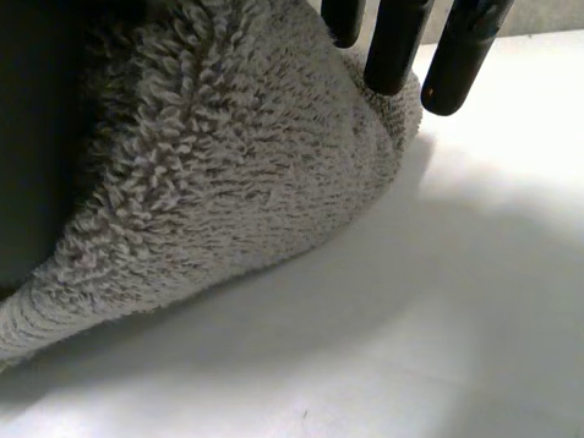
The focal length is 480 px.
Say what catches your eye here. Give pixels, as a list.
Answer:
- towel (224, 142)

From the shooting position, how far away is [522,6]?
1.767 ft

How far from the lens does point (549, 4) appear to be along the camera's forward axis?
1.719ft

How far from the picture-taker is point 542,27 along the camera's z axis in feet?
1.765

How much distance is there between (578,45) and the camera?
42.5 cm
